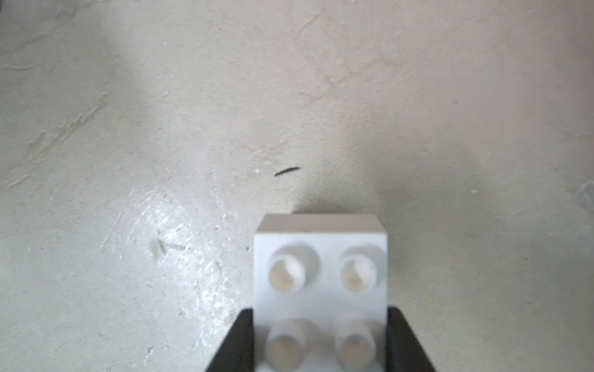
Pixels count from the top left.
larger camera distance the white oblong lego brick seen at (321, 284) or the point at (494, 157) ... the point at (494, 157)
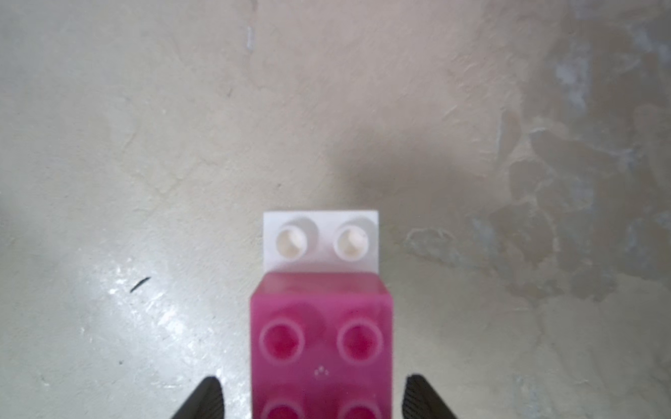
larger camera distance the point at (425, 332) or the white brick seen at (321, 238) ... the point at (425, 332)
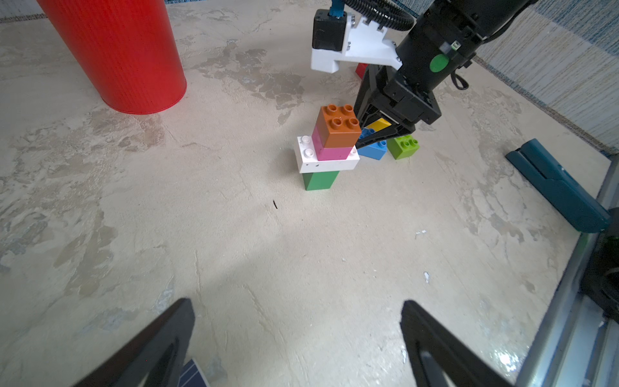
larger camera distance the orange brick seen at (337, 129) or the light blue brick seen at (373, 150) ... the light blue brick
